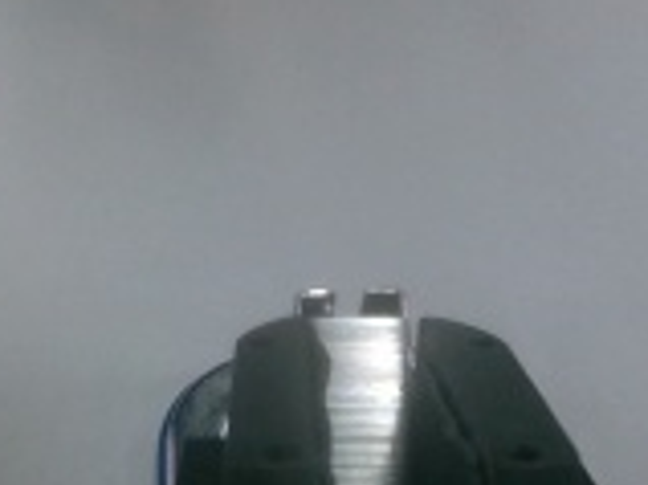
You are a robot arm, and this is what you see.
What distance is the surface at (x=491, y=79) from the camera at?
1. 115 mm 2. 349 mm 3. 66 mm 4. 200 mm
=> 4
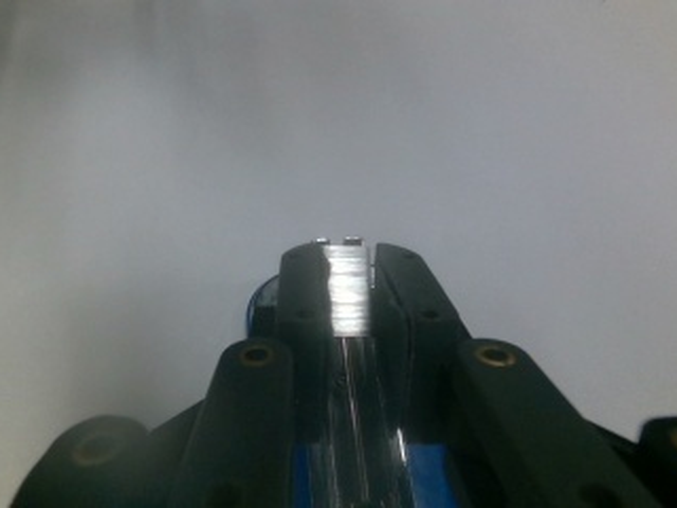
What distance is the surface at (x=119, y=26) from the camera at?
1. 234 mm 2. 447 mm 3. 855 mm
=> 1
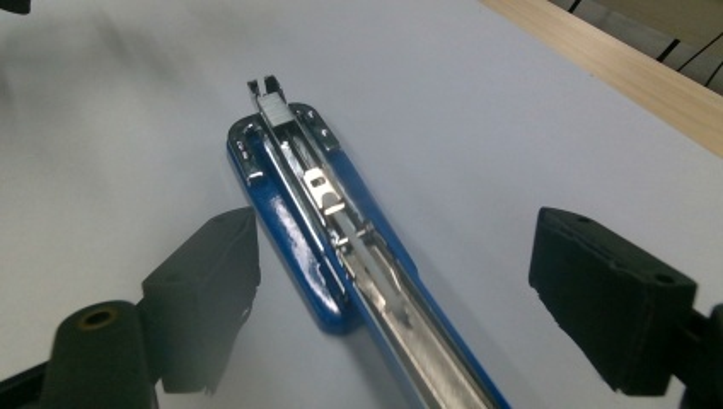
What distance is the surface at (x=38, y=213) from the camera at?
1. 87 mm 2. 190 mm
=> 2
